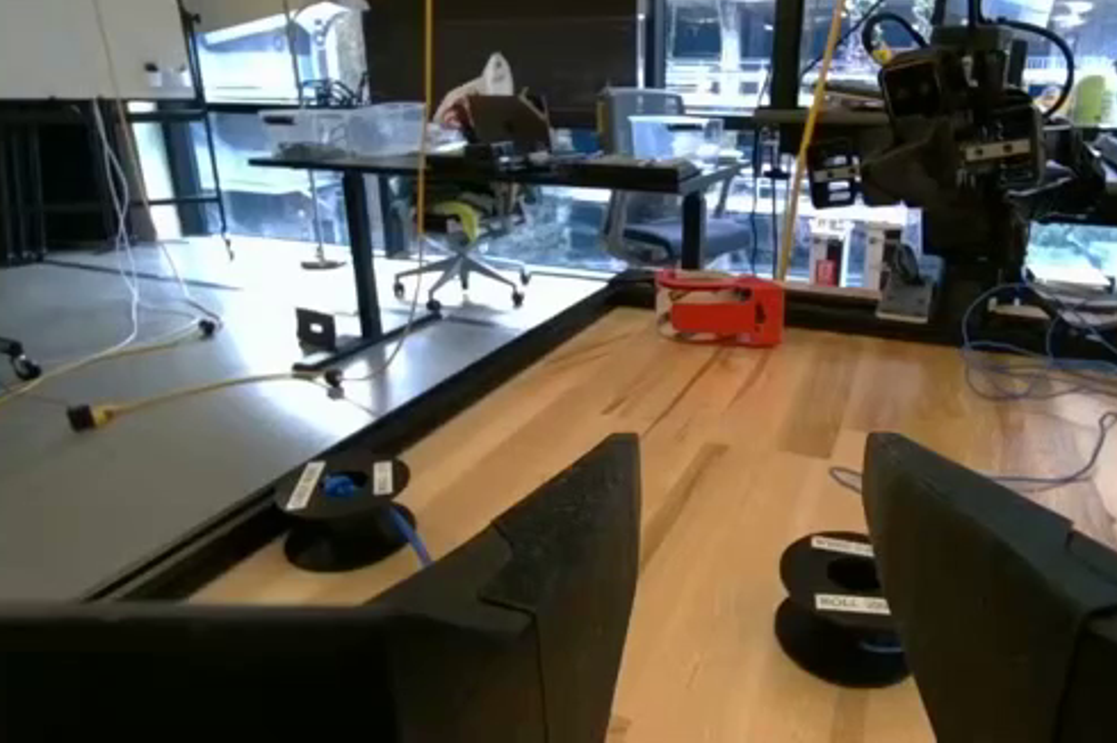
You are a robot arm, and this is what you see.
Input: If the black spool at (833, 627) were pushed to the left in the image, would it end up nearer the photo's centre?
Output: Yes
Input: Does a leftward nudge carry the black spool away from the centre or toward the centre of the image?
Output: Toward the centre
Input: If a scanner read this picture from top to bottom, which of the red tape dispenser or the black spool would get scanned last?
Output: The black spool
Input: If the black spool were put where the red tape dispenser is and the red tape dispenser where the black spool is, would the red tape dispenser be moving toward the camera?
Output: Yes
